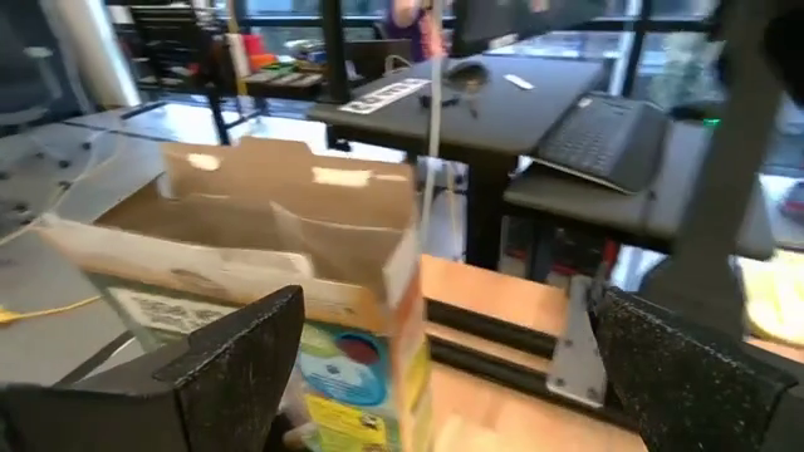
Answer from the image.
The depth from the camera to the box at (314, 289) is 14 cm.
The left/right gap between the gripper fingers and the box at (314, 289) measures 4 cm left.
